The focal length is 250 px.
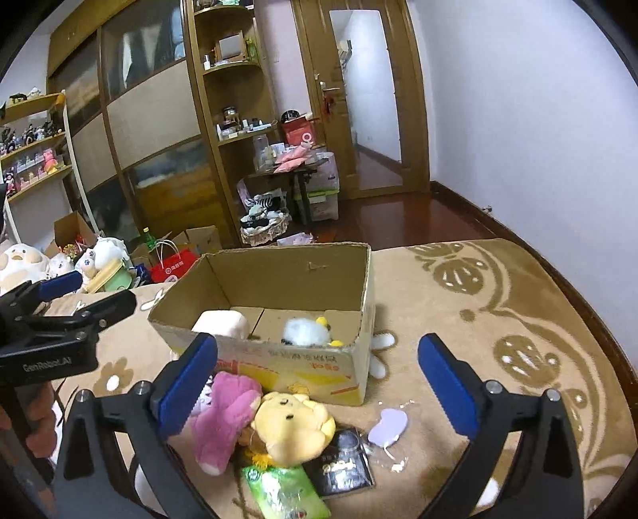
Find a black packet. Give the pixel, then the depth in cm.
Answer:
[344, 464], 15.9 cm

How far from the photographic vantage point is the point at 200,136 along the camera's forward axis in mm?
1107

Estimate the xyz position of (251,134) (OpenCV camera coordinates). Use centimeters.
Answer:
(-36.3, -71.0, 117.4)

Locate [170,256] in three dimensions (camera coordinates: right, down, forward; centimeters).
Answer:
(-70.9, -4.0, 103.2)

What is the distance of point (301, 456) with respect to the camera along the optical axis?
0.139 meters

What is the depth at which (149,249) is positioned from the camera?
1.126 metres

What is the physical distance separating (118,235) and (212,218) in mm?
927

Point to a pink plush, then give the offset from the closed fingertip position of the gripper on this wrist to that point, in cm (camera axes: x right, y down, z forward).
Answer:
(223, 415), offset (-9.1, 10.7, 6.1)

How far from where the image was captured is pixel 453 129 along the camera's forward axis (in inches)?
54.85

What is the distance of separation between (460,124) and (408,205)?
773 mm

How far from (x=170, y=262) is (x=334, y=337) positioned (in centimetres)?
95.4

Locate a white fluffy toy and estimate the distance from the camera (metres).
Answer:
(305, 331), 0.267 metres

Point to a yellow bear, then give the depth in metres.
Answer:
[291, 427], 0.163 metres

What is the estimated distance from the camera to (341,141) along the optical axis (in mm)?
1739

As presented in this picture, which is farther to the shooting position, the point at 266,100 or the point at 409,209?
the point at 409,209

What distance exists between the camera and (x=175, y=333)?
0.739 ft

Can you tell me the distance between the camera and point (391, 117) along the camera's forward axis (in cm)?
167.3

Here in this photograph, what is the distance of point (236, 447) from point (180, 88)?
1.526 m

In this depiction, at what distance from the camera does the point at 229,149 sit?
4.124ft

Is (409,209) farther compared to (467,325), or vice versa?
(409,209)

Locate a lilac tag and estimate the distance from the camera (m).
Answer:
(389, 427), 0.191 m

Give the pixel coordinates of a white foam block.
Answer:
(221,323)

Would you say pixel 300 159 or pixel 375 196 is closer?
pixel 300 159
